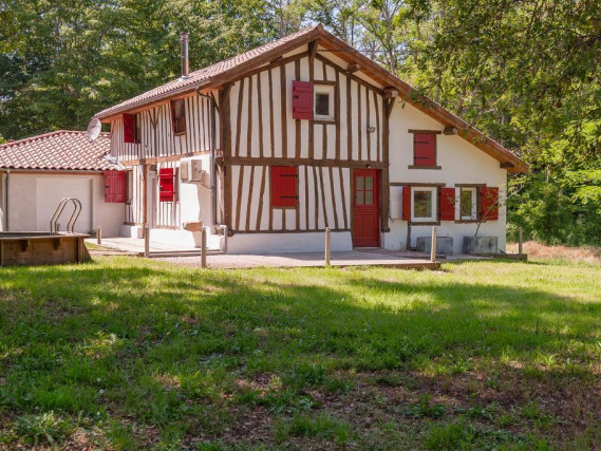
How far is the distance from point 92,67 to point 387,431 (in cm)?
2928

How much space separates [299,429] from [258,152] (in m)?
12.4

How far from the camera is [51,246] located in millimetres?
12415

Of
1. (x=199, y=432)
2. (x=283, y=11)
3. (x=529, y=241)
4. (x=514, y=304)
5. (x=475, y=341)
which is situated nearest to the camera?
(x=199, y=432)

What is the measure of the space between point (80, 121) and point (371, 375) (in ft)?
92.4

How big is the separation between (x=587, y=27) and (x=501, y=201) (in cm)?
1322

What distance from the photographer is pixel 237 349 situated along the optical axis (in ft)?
20.9

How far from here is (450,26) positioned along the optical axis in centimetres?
741

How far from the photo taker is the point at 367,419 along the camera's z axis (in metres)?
4.61

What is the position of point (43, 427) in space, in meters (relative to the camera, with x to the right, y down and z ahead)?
(-1.55, 1.22, 4.28)

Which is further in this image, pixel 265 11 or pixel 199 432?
pixel 265 11

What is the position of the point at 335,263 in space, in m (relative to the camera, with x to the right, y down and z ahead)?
(0.68, 0.74, 13.90)

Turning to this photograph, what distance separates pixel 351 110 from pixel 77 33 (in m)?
19.0

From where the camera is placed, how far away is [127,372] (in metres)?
5.54

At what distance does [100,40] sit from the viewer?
31491 mm

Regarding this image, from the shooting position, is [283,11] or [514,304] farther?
[283,11]

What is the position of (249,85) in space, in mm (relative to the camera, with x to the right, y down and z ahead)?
(-1155, -3200, 16239)

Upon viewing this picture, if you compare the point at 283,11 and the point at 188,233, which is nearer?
the point at 188,233

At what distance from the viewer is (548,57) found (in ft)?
22.9

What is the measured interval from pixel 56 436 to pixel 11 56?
32447mm

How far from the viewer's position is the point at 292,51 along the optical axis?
1656cm

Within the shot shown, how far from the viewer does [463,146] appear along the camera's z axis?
19340 millimetres

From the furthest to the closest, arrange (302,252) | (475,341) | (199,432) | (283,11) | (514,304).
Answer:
(283,11), (302,252), (514,304), (475,341), (199,432)
